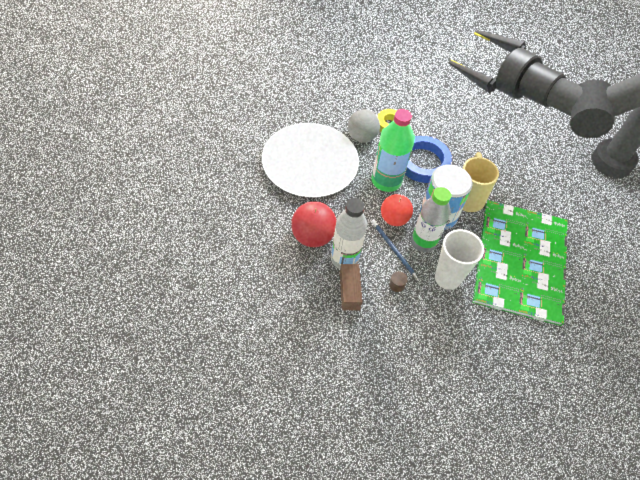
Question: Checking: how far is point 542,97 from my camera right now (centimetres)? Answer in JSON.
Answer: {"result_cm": 102.3}

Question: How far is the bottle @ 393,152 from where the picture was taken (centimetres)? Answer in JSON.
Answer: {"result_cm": 109.2}

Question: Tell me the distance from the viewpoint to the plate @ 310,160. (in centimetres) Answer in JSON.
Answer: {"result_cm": 121.2}

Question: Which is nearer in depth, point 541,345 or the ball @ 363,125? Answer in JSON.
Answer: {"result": "point 541,345"}

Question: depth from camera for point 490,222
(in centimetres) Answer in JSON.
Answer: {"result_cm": 114.8}

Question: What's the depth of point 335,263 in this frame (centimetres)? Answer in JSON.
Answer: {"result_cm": 107.5}

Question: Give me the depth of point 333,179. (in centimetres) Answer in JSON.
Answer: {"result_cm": 118.4}

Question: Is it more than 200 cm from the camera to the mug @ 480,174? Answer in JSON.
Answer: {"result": false}

